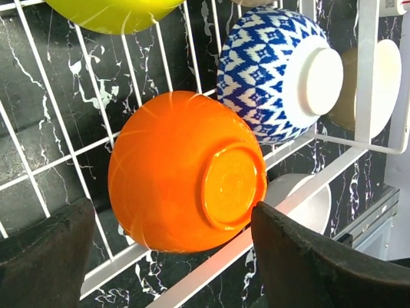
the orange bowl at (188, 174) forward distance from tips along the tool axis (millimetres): 33
